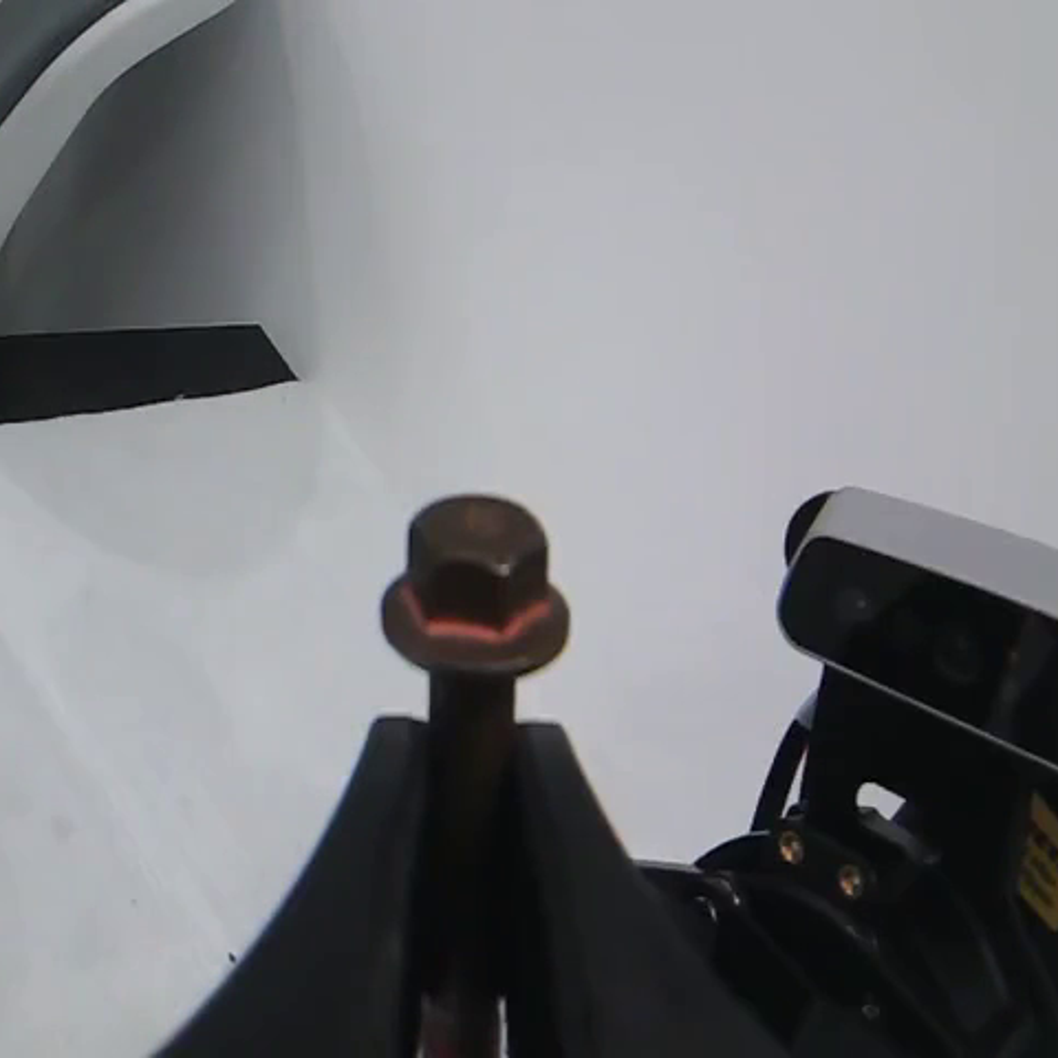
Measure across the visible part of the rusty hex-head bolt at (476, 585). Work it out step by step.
Real span ~ 1.7 cm
Endpoints: (471, 673), (482, 497)
Span in the image = sqrt((482 - 471)**2 + (673 - 497)**2) = 176 px
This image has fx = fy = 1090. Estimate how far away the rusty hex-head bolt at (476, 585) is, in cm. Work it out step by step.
Depth = focal length * real span / span in the image = 1090 * 1.7 / 176 = 10.5 cm
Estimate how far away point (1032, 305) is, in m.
0.425
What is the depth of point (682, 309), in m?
0.505
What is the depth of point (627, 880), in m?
0.089
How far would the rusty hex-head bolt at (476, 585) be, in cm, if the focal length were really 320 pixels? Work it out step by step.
Depth = focal length * real span / span in the image = 320 * 1.7 / 176 = 3.1 cm
